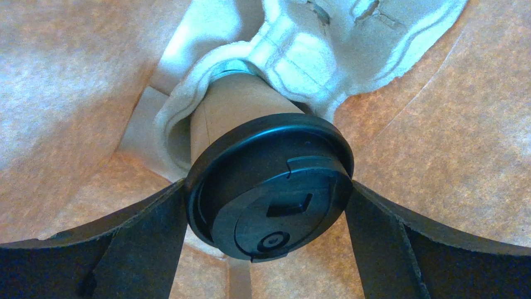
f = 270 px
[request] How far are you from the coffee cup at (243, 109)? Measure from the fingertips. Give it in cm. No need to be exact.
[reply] about 4 cm
